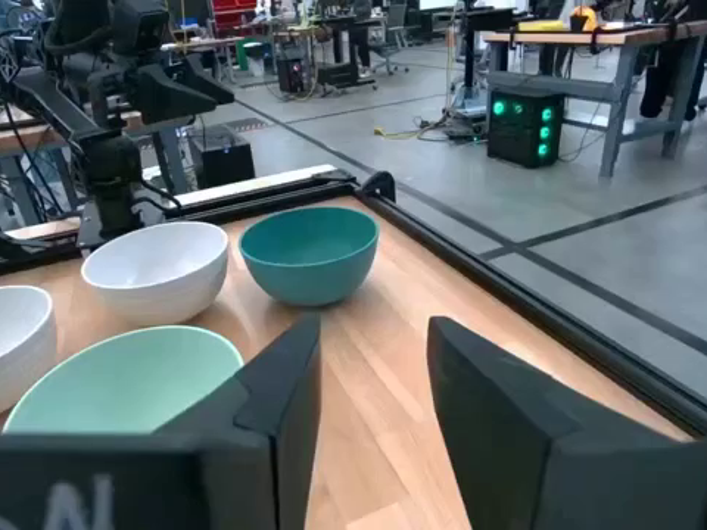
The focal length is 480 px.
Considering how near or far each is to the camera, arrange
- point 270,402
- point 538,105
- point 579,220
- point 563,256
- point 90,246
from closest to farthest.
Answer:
1. point 270,402
2. point 90,246
3. point 563,256
4. point 579,220
5. point 538,105

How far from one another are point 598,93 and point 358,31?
3.37 meters

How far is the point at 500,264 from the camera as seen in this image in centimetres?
245.4

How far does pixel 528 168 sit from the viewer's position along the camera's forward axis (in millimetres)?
3665

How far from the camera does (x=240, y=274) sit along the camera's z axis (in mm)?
582

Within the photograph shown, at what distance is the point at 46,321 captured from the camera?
387 mm

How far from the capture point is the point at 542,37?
3.14 m

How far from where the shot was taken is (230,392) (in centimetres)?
6.9

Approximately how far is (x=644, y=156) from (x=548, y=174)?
2.603ft

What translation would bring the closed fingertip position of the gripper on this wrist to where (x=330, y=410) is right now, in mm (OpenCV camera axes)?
(-23, 97, 268)

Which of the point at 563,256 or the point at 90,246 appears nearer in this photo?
the point at 90,246

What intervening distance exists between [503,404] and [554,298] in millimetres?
2245

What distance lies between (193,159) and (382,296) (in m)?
2.52

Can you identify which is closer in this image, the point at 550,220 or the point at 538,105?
the point at 550,220

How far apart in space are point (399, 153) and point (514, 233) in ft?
5.66

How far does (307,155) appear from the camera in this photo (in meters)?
4.05

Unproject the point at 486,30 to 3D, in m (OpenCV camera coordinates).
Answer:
(1.099, -1.951, 3.973)

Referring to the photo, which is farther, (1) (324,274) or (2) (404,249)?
(2) (404,249)

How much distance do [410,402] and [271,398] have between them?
1.078 ft

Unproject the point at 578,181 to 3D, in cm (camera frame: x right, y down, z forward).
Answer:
(154.4, -57.5, 335.0)

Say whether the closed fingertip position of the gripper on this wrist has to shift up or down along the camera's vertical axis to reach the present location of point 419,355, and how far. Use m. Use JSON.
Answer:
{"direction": "down", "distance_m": 0.063}

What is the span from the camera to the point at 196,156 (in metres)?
2.69

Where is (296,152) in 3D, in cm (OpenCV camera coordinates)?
(-51.1, -99.9, 417.7)

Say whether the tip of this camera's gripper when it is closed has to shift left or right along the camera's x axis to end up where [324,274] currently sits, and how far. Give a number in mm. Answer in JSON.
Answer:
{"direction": "left", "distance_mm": 33}

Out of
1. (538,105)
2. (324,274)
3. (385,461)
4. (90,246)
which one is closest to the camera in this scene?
(385,461)

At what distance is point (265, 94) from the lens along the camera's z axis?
6.06 metres

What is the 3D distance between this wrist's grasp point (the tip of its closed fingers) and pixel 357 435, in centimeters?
26.7
